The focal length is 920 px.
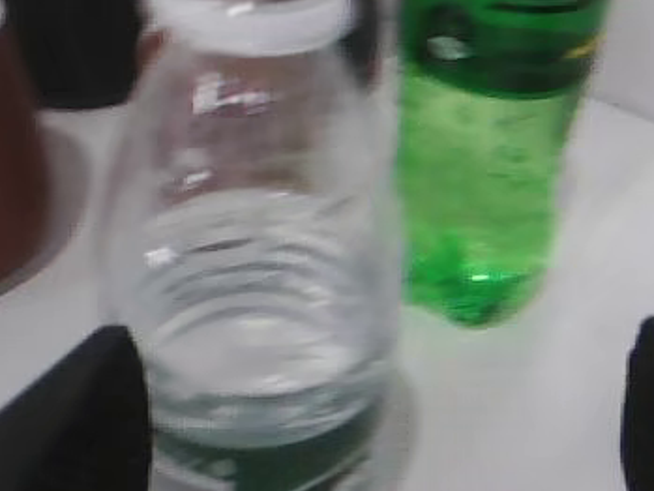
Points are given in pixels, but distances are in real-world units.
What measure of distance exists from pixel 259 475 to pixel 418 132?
5.13 inches

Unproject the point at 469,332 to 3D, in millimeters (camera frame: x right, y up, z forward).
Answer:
(46, -28, 294)

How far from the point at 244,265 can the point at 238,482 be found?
42mm

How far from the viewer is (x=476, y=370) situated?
0.927 feet

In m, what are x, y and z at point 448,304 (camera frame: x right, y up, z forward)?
(0.039, -0.019, 0.297)

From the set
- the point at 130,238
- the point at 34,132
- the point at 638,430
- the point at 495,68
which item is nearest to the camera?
the point at 638,430

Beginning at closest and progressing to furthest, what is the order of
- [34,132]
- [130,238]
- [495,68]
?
[130,238] → [495,68] → [34,132]

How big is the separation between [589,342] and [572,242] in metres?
0.054

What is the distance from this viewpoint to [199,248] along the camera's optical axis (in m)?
0.154

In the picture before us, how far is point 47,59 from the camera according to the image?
14.68 inches

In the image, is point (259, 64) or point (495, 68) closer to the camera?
point (259, 64)

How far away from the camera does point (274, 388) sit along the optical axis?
16.0cm

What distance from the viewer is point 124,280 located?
6.34 inches

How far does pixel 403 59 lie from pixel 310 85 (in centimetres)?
11.9

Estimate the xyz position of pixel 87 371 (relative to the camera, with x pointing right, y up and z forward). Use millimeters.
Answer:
(-26, -14, 105)

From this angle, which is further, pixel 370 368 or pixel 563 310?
pixel 563 310

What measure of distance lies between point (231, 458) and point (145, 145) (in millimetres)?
57

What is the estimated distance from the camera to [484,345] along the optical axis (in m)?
0.290

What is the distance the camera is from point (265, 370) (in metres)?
0.159

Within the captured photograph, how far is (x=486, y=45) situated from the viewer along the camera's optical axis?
0.779 ft

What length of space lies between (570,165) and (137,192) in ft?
0.869

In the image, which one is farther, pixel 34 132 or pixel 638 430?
pixel 34 132

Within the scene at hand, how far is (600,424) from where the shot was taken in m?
0.268
